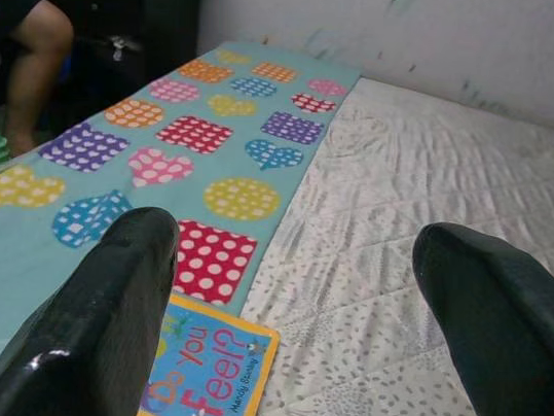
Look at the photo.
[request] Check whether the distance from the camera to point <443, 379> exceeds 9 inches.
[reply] Yes
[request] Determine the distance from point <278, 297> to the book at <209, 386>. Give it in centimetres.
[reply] About 16.3 centimetres
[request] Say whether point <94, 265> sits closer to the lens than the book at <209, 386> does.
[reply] Yes
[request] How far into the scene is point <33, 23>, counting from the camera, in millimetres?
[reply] About 1019 millimetres
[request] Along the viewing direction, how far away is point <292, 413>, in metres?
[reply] About 0.432 metres
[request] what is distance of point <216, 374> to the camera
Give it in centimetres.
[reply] About 44.0 centimetres
